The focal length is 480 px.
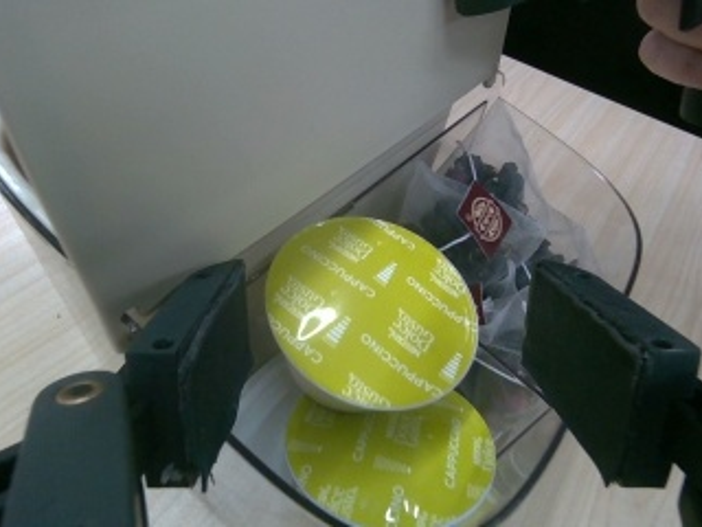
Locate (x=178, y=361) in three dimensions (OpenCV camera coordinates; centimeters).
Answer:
(-2.3, 1.3, 6.3)

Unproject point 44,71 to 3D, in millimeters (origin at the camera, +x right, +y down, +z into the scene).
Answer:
(-39, -25, 60)

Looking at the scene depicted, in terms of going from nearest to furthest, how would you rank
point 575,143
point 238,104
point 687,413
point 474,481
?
point 687,413, point 238,104, point 474,481, point 575,143

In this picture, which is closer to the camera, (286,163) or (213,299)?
(213,299)

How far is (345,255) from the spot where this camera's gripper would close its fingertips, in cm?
1.5

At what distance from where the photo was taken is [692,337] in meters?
0.278

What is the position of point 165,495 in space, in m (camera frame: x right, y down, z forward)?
(-0.072, 0.090, 0.183)

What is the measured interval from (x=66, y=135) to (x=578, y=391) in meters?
0.087

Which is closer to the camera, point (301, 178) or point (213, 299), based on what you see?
point (213, 299)

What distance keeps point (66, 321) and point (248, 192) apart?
181mm

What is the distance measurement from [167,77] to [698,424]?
8.9 centimetres

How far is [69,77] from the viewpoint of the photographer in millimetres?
63

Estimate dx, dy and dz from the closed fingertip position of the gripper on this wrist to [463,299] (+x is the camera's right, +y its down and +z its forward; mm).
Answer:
(22, 2, 11)

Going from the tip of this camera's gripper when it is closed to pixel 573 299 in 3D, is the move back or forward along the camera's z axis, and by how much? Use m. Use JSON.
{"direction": "back", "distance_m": 0.036}

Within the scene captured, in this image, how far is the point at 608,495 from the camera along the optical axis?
20.9 cm

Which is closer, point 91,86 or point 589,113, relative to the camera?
point 91,86

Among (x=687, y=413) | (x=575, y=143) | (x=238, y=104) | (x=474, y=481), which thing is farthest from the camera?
(x=575, y=143)

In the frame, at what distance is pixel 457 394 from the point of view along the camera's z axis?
13.3 centimetres

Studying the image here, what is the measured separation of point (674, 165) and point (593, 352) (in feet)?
1.347

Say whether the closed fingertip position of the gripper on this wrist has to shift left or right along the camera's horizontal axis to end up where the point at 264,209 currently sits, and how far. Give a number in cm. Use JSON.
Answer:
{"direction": "left", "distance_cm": 2.7}

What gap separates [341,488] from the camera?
109 mm

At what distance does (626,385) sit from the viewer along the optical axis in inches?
2.63

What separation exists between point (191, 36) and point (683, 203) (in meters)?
0.403

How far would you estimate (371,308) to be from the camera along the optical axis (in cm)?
11.5

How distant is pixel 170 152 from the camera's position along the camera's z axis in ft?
0.263

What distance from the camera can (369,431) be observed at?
12.0cm

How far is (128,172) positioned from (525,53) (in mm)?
583
